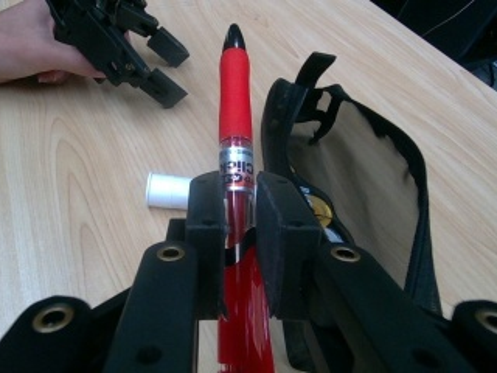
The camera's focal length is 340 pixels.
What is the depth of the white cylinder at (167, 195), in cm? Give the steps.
Real span ≈ 2.3 cm
Opposite edges: (166, 207), (169, 176)
Apparent span = √((169 - 166)² + (207 - 176)²) = 31 px
Distance = focal length × real span / apparent span = 340 × 2.3 / 31 = 25.2 cm
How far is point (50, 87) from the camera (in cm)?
33.1
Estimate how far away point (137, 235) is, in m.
0.24
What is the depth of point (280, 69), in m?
0.38
